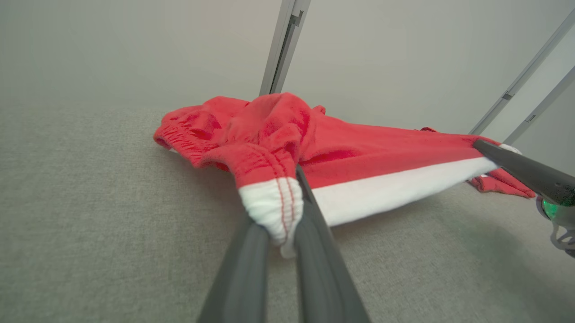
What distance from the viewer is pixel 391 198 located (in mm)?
145

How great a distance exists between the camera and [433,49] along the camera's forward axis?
0.701 metres

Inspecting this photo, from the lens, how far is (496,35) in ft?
2.412

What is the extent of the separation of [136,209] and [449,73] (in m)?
1.008

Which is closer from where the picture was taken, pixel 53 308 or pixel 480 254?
pixel 53 308

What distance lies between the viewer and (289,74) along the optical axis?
61.9cm

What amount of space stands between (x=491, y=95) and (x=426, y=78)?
0.453 metres

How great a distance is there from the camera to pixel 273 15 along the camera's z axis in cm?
50.6

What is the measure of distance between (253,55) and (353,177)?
50.2 cm

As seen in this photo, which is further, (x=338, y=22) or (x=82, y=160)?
(x=338, y=22)

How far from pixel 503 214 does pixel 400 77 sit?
56.2 centimetres

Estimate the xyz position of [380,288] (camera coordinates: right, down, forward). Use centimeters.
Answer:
(7.0, 10.0, 16.4)

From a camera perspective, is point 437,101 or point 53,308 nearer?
point 53,308

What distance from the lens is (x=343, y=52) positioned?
0.622 metres

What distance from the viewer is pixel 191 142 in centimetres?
17.3

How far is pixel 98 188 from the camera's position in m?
0.164

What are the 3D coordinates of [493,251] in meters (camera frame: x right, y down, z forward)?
(0.230, 0.107, 0.236)

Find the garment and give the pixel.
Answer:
(360, 157)
